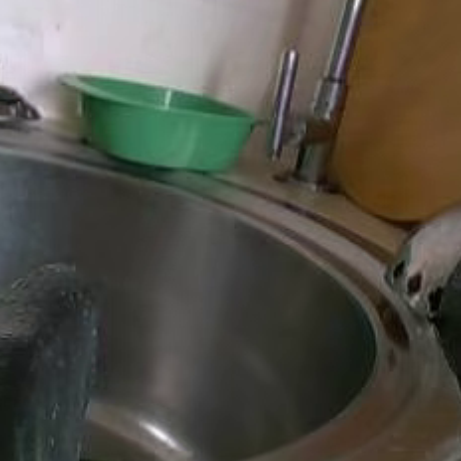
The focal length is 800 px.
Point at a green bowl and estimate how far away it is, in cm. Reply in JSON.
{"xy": [138, 124], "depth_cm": 51.6}
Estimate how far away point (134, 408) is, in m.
0.499
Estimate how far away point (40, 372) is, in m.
0.073
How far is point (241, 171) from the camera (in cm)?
57.8
